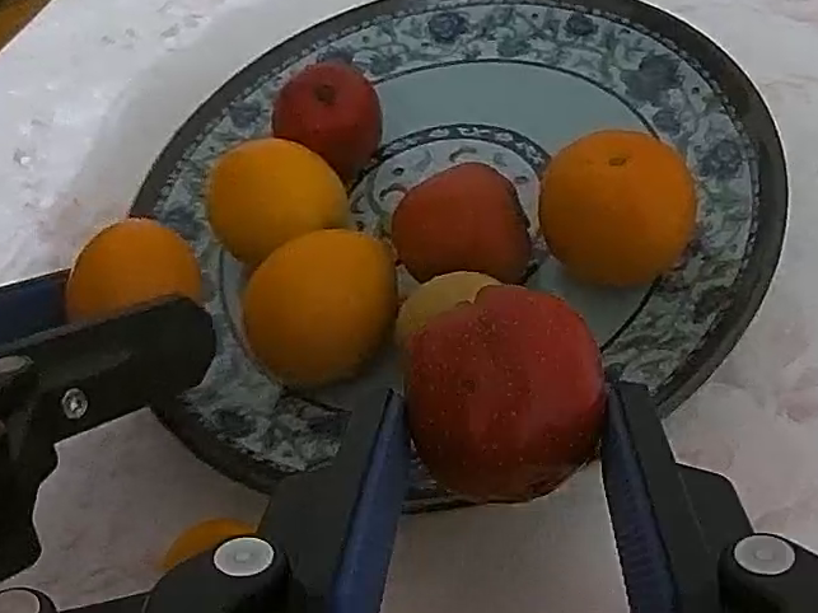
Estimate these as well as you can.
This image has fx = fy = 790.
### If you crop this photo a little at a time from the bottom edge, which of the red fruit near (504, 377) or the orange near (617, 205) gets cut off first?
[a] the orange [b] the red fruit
b

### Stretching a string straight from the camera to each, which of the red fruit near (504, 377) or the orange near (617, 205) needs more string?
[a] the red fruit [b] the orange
b

